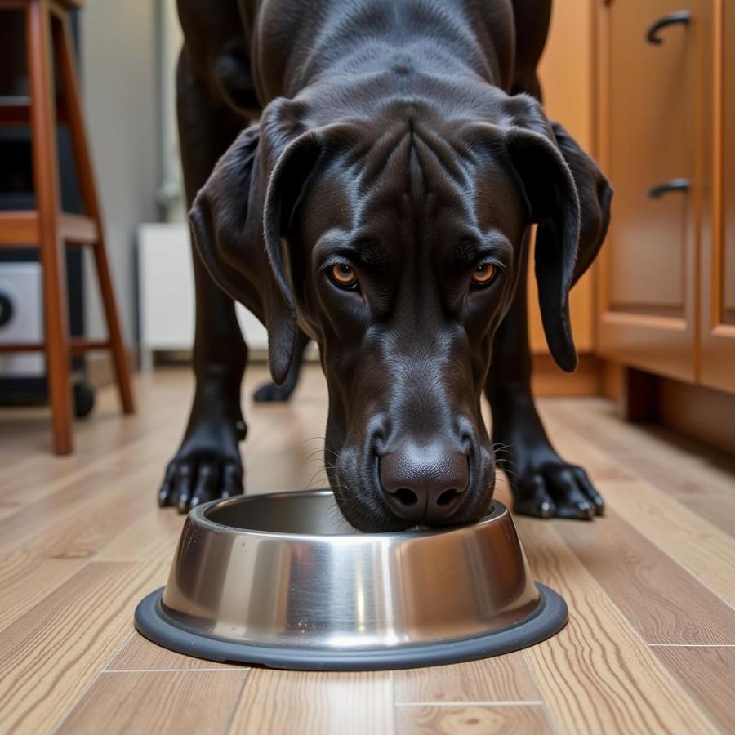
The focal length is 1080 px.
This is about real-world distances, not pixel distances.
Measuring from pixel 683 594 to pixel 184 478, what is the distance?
995 millimetres

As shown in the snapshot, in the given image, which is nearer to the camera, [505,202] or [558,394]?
[505,202]

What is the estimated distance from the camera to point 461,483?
1.18 m

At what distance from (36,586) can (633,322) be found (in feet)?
6.56

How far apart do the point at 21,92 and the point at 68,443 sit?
1.47 metres

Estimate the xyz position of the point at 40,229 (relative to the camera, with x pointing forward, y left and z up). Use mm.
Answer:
(2742, 834, 351)

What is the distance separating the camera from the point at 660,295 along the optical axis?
109 inches

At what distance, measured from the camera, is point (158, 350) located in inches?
243

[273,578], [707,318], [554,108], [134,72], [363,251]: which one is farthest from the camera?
[134,72]

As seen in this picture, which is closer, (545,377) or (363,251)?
(363,251)

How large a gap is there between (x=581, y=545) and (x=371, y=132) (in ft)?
2.34

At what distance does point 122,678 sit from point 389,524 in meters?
0.33

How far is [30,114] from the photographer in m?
3.13

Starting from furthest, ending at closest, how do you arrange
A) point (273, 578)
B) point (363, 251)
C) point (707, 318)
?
point (707, 318) → point (363, 251) → point (273, 578)

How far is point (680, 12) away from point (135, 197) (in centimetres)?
384

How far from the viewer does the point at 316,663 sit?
1.07 m

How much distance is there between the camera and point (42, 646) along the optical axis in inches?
46.8

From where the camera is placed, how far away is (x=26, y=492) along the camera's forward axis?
7.19 feet

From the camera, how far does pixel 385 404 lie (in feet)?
4.11

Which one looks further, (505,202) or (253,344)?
(253,344)

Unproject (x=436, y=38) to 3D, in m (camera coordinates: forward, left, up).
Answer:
(1.73, -0.11, 0.53)

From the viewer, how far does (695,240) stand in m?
2.39

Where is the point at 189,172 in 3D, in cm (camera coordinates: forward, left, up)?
(227, 38, 41)
